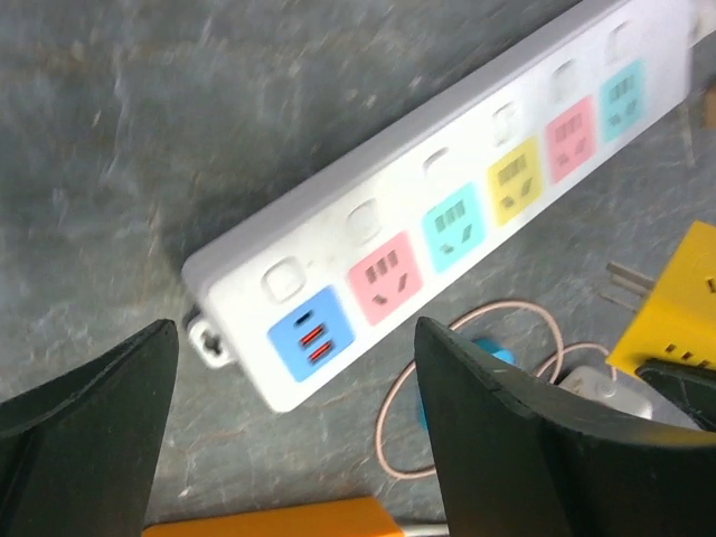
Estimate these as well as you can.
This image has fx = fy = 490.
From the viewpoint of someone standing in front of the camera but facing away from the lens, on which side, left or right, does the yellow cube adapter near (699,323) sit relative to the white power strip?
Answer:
right
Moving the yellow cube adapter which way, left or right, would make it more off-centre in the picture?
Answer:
right
